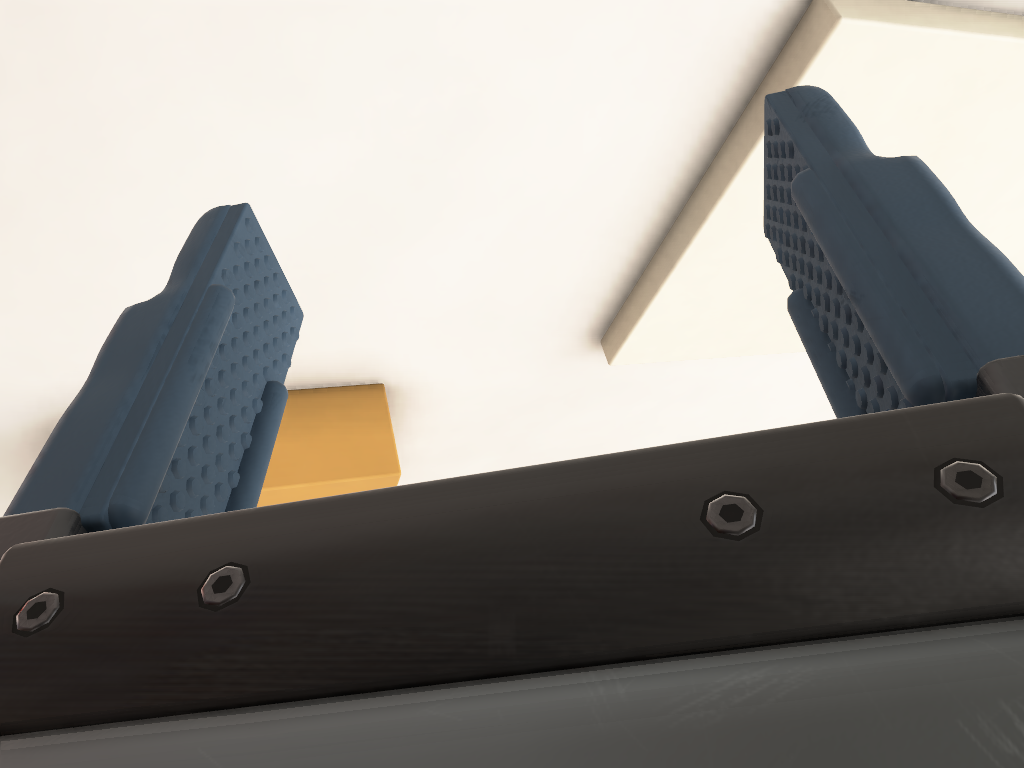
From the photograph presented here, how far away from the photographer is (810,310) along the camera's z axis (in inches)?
4.93

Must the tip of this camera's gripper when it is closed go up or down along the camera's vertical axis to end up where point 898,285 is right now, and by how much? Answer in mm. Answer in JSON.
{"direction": "down", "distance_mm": 21}

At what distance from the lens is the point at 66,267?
1.215ft

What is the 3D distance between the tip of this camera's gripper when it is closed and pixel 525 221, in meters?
0.279

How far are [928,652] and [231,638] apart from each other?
0.051 meters

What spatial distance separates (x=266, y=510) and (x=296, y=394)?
0.452m

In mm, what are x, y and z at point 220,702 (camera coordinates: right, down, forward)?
(-22, 24, 59)

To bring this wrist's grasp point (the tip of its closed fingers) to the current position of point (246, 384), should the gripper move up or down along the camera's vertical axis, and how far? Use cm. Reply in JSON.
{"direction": "down", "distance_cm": 3.3}

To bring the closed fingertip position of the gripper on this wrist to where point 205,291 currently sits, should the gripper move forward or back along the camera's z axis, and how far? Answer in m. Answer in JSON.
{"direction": "back", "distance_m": 0.025}

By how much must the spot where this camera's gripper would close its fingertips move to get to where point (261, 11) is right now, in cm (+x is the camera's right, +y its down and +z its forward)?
(-9.2, -10.4, 13.5)

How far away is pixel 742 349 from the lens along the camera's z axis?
0.574 m

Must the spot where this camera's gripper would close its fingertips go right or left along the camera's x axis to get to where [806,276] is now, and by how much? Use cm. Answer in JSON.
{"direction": "right", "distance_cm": 4.7}

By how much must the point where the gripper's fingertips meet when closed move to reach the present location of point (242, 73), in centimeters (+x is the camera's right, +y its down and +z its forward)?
(-10.6, -8.9, 15.5)

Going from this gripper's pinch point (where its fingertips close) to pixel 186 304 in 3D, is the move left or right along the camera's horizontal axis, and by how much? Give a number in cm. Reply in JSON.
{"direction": "left", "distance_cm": 5.1}

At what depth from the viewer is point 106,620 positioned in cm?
6.7

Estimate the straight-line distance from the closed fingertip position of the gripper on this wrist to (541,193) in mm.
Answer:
266

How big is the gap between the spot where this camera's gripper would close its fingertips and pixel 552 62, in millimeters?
216

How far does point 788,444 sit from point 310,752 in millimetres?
44

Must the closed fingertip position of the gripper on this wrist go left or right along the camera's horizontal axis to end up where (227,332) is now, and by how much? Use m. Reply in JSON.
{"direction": "left", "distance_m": 0.047}

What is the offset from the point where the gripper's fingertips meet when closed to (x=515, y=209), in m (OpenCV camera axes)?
(0.002, -0.060, 0.263)
